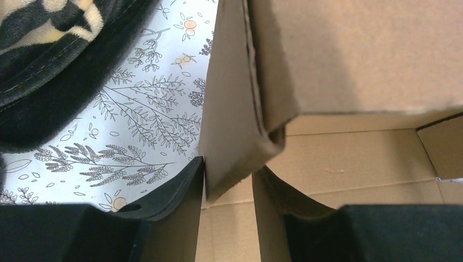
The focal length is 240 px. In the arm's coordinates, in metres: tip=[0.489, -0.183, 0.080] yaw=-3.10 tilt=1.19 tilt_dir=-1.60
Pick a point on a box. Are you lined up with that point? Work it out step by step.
Box: at (334, 85)
Where the gripper would land if lowered vertically: (229, 162)
Offset right in the image: about 0.001 m
Offset up in the image: about -0.005 m (as if seen from straight overhead; perspective puts the point's pixel above the landing spot)
Image right, in the arm's axes = (cos(yaw), sin(yaw)) = (cos(-3.10), sin(-3.10)) = (-0.999, -0.042)
Image up, in the arm's axes = (-sin(yaw), cos(yaw)) = (0.042, -0.999)
Move = offset right * image right + offset up * image up = 0.001 * (-0.999, -0.042) + (-0.005) * (0.042, -0.999) = (-0.001, 0.005) m
New position = tip + move = (0.489, -0.183) + (-0.001, 0.005) = (0.488, -0.178) m
Distance to move = sqrt((-0.001)^2 + 0.005^2) = 0.005 m
Lined up (within 0.02 m)? 0.005 < 0.02, so yes
